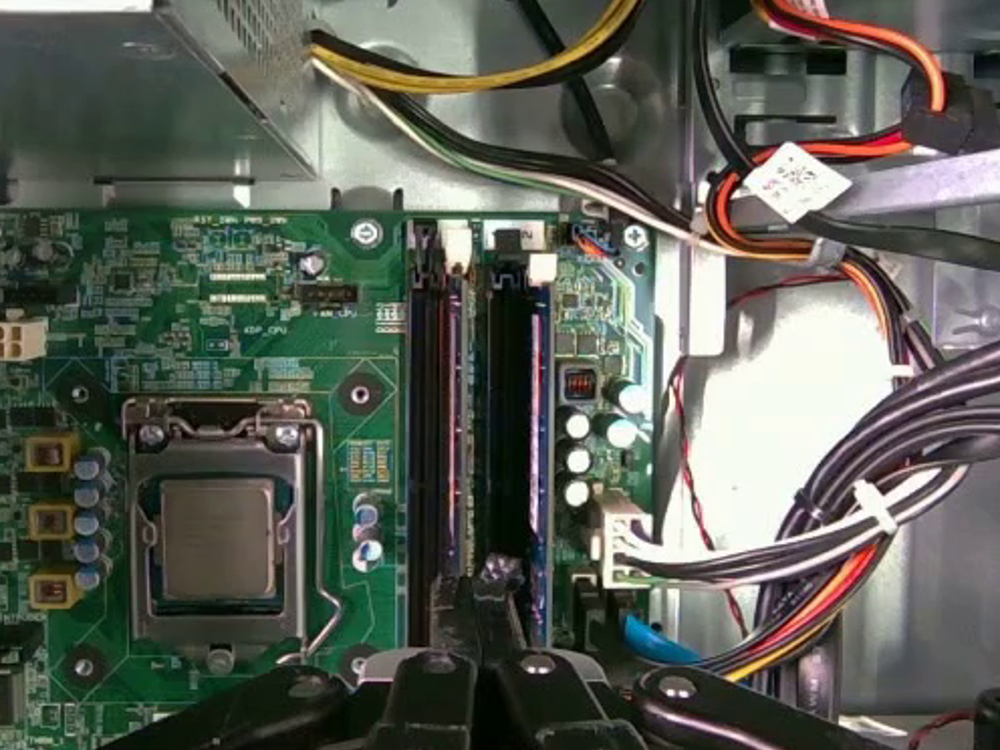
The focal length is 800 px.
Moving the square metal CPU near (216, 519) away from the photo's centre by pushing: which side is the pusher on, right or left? Right
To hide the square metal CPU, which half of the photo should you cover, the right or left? Left
